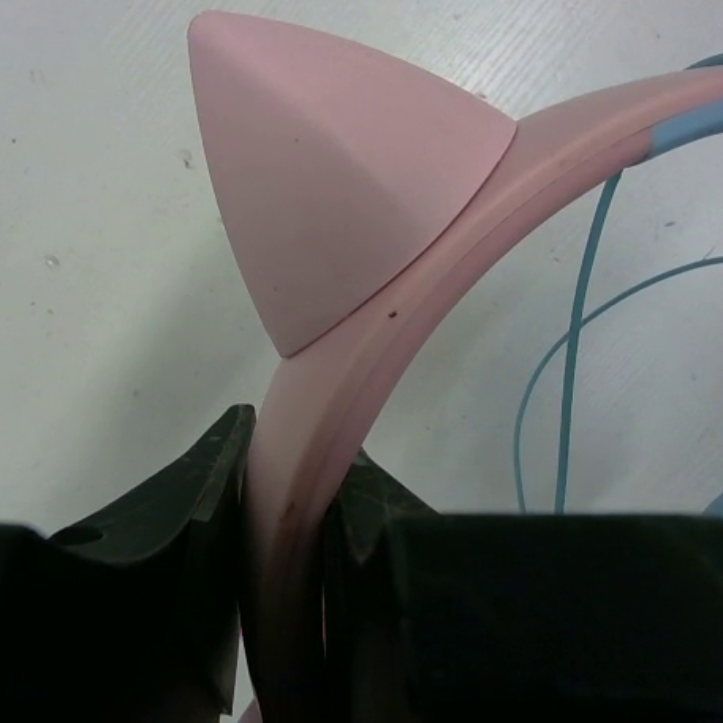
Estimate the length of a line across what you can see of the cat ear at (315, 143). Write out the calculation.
Actual size ≈ 4.4 cm
Edge pixels: (202, 15), (414, 256)
Size in pixels = √((414 - 202)² + (256 - 15)²) = 321 px
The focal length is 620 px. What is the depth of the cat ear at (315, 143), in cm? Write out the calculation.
Distance from the camera = focal length · actual size / size in pixels = 620 · 4.4 / 321 = 8.5 cm
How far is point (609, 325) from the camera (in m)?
0.333
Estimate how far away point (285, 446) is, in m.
0.088
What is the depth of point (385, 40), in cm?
31.0
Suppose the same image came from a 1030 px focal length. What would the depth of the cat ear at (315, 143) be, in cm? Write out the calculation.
Distance from the camera = focal length · actual size / size in pixels = 1030 · 4.4 / 321 = 14.1 cm
